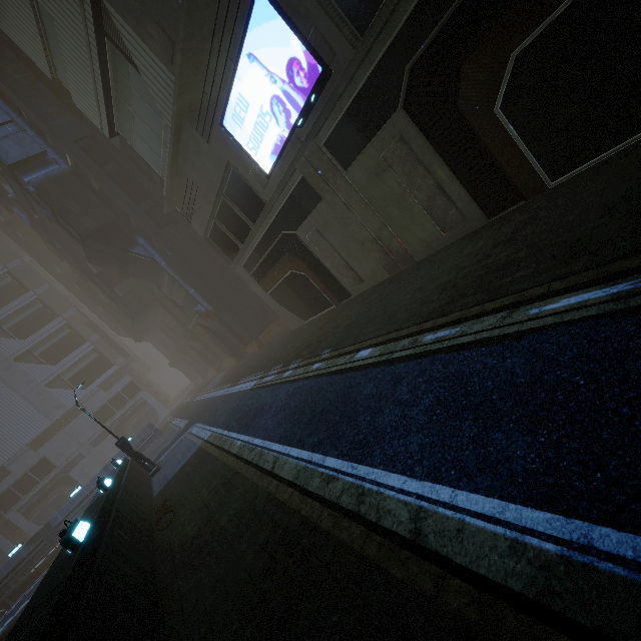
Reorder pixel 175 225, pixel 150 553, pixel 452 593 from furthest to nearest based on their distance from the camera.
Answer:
pixel 175 225
pixel 150 553
pixel 452 593

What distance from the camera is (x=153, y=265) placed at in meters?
30.7

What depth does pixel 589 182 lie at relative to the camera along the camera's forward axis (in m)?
7.18

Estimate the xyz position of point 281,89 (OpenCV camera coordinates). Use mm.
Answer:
(-1324, -7929, 11008)

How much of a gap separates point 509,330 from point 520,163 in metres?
5.89

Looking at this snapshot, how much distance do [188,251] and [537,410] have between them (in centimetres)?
2910

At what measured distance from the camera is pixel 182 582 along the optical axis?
6.84m

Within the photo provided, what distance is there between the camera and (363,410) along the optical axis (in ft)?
22.5

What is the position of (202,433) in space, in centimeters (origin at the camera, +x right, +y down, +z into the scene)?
(-683, 654, 1861)

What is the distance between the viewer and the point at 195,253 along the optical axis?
93.3ft

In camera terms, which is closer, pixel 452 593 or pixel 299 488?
pixel 452 593

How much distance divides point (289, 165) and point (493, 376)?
38.4ft

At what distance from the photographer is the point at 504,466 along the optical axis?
11.7ft

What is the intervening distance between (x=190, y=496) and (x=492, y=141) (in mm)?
14388

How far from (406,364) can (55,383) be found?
65277 millimetres

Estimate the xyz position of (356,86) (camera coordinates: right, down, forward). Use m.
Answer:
(1.08, -7.09, 9.72)

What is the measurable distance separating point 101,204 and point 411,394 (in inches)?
1287

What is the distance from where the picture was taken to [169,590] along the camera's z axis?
22.9 feet

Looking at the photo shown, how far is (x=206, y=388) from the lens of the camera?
1587 inches

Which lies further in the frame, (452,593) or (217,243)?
(217,243)

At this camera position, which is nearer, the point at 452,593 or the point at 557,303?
the point at 452,593

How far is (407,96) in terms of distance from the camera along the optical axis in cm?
914

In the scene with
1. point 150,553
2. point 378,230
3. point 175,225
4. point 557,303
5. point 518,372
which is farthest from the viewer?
point 175,225
